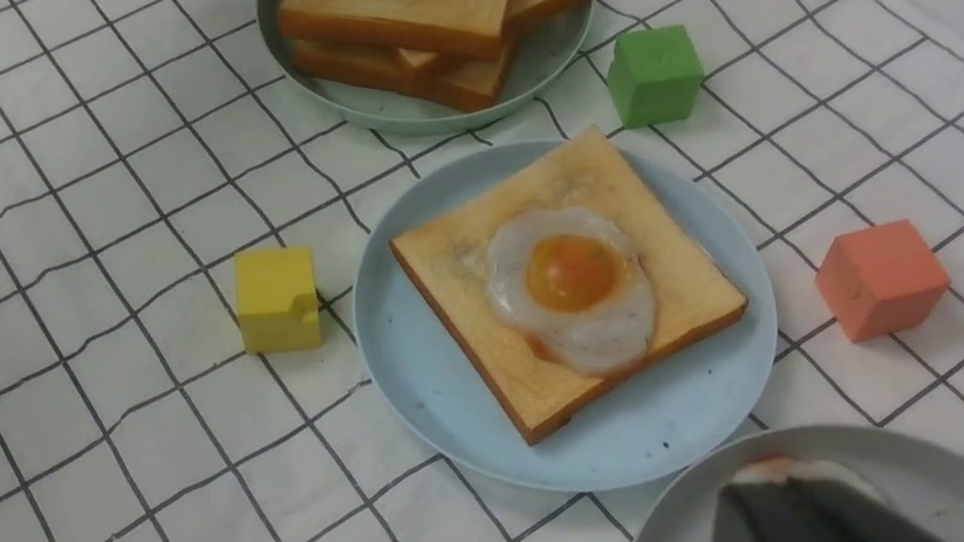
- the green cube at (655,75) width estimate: 48 millimeters.
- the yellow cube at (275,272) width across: 36 millimeters.
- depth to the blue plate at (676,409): 465 millimeters.
